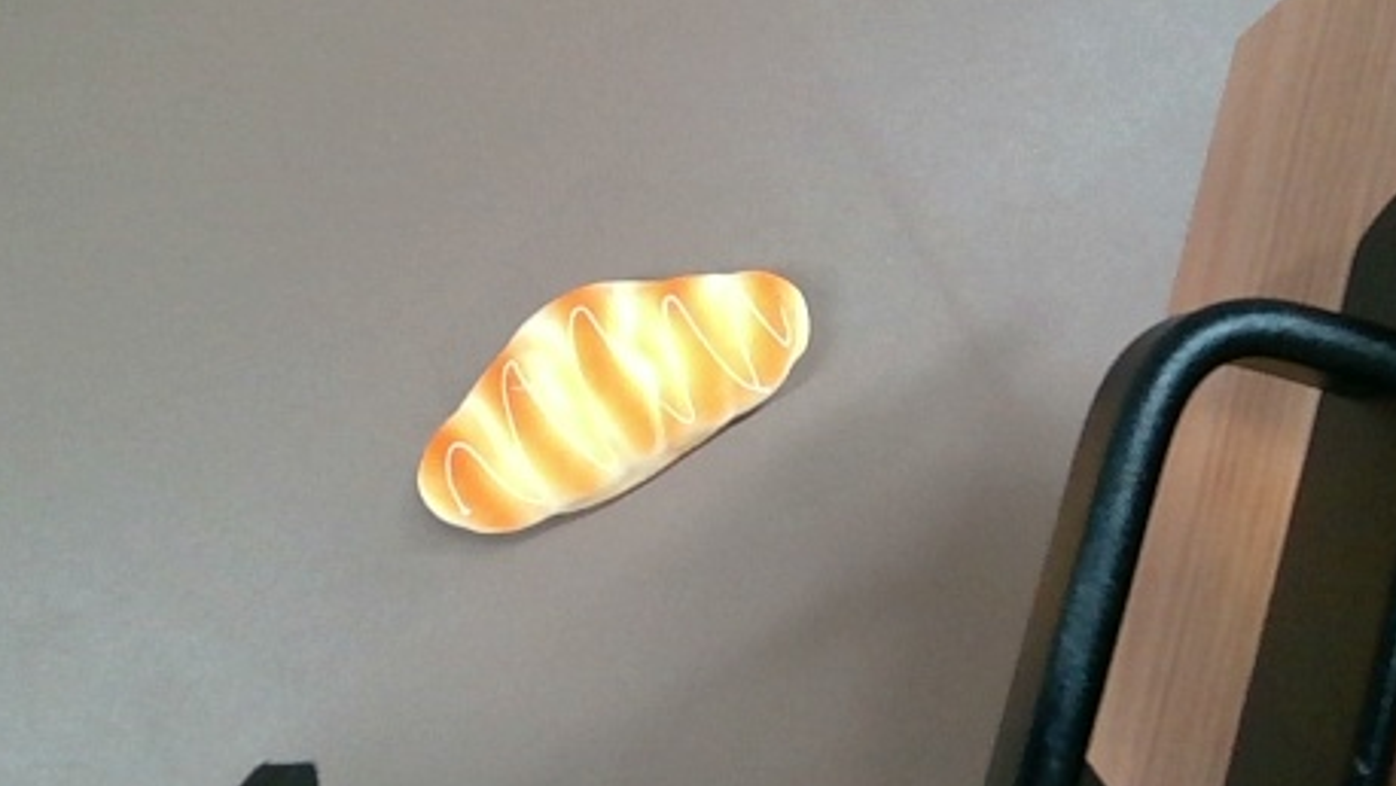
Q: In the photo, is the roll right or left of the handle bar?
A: Left.
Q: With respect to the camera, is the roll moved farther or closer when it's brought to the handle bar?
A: Closer.
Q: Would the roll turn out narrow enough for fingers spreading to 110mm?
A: Yes.
